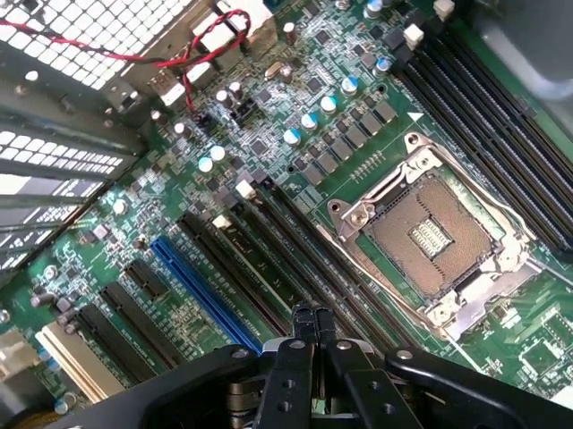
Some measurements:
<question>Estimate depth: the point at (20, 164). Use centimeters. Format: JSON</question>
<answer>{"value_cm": 13.1}</answer>
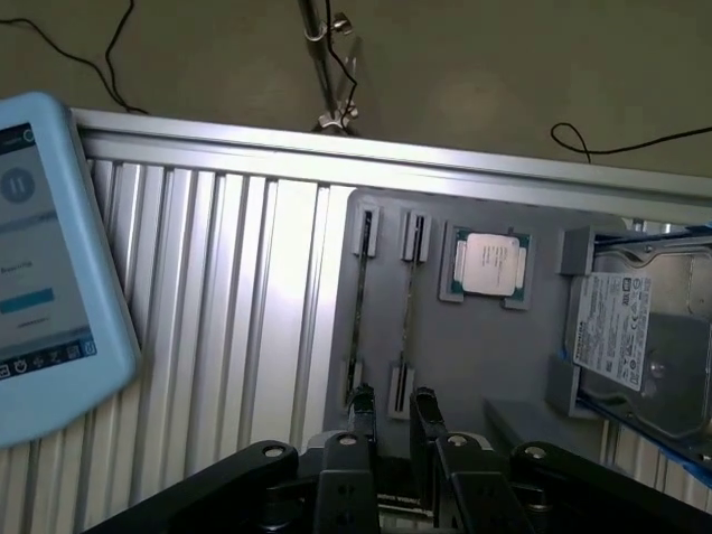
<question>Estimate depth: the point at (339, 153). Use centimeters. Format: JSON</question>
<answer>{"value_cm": 32.9}</answer>
